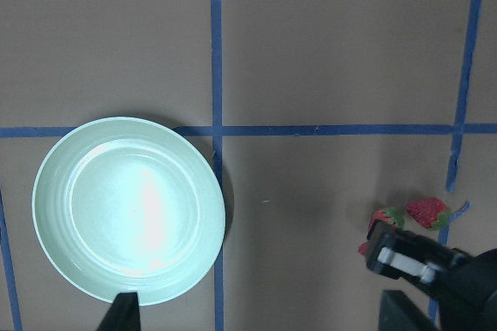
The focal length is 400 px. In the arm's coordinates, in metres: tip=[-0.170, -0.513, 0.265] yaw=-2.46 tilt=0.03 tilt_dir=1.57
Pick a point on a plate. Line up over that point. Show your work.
Plate: pixel (128, 207)
Going straight down, the gripper lands at: (251, 183)
Offset right in the picture ≈ -0.129 m
Offset up in the picture ≈ -0.023 m
Picture right, in the arm's axes = (cos(yaw), sin(yaw)) = (cos(-2.46), sin(-2.46)) = (-0.777, -0.630)
Picture up, in the arm's axes = (-sin(yaw), cos(yaw)) = (0.630, -0.777)
Move = offset right · picture right + offset up · picture up = -0.129 · (-0.777, -0.630) + (-0.023) · (0.630, -0.777) = (0.086, 0.099) m
Target = tip + move = (-0.170, -0.513) + (0.086, 0.099) = (-0.084, -0.414) m
Length of the move = √(0.086² + 0.099²) = 0.131 m
Lined up to begin with (within 0.02 m)? 0.131 ≥ 0.02, so no
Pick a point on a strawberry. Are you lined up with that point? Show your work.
Strawberry: pixel (429, 212)
Going straight down, the gripper lands at: (251, 183)
Offset right in the picture ≈ 0.172 m
Offset up in the picture ≈ -0.025 m
Picture right, in the arm's axes = (cos(yaw), sin(yaw)) = (cos(-2.46), sin(-2.46)) = (-0.777, -0.630)
Picture up, in the arm's axes = (-sin(yaw), cos(yaw)) = (0.630, -0.777)
Move = offset right · picture right + offset up · picture up = 0.172 · (-0.777, -0.630) + (-0.025) · (0.630, -0.777) = (-0.149, -0.089) m
Target = tip + move = (-0.170, -0.513) + (-0.149, -0.089) = (-0.319, -0.602) m
Length of the move = √((-0.149)² + (-0.089)²) = 0.174 m
Lined up (within 0.02 m)? 0.174 ≥ 0.02, so no
